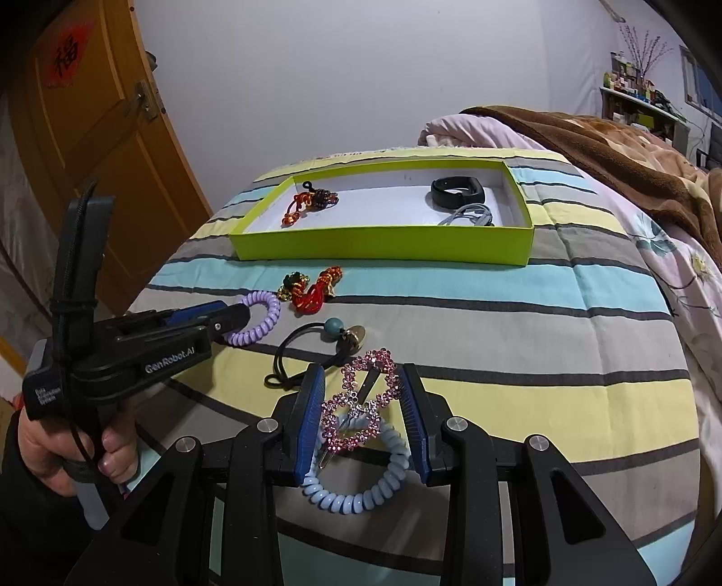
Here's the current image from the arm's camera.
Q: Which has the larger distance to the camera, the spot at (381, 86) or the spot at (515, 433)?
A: spot at (381, 86)
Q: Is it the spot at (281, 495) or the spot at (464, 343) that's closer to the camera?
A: spot at (281, 495)
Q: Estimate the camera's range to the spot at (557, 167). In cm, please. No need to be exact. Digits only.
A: 29
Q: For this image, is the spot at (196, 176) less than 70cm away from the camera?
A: nope
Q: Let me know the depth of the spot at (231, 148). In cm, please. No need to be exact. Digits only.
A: 109
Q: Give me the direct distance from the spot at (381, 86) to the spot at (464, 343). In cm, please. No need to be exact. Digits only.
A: 135
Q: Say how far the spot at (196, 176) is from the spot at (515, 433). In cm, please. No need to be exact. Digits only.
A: 155
